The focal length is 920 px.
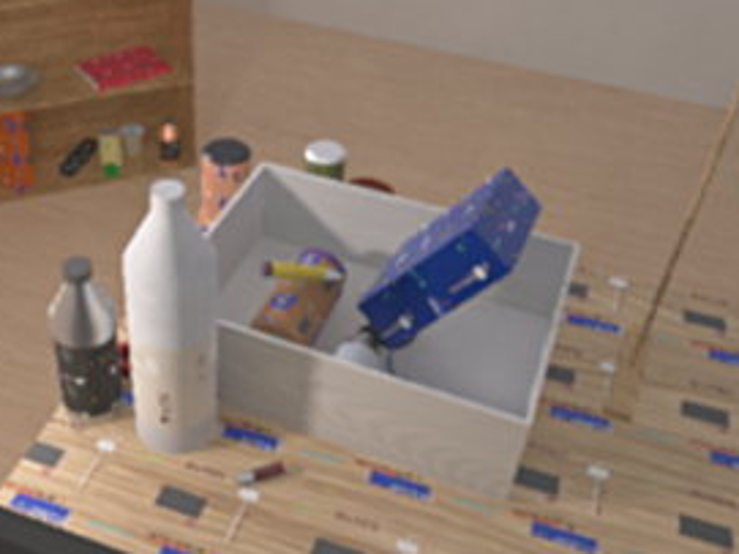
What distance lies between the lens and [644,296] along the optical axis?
1.248 m

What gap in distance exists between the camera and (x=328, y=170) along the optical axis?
1185 mm

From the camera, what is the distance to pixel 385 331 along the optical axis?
95.7cm

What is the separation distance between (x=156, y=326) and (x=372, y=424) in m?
0.255

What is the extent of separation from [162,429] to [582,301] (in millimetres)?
574

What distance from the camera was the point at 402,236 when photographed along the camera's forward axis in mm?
1181

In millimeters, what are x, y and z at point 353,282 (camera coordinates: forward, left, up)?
(1201, 24, -7)

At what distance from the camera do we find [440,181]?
9.714 feet

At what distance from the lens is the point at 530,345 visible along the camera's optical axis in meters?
1.148

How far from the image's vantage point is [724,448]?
3.484 feet

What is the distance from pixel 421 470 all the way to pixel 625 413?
24.6 centimetres

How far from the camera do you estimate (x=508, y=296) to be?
1.186 metres

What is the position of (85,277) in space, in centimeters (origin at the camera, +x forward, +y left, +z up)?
(86.5, 27.6, 0.0)

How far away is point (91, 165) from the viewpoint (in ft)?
9.296

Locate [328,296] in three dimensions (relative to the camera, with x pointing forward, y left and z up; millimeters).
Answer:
(1090, 50, -22)

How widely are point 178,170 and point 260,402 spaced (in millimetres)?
1989
